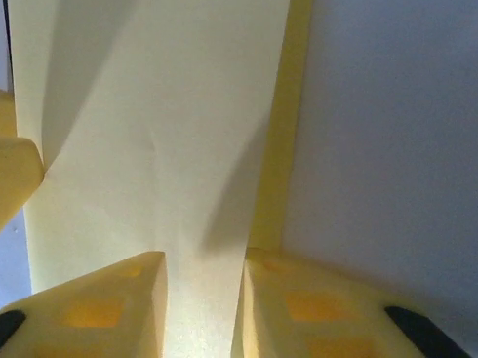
Before approaching the paper at 164,56, the arm must first move 9 mm to the left and 44 mm up.
The gripper's remaining advance to be level with the paper at 164,56 is 32 mm.
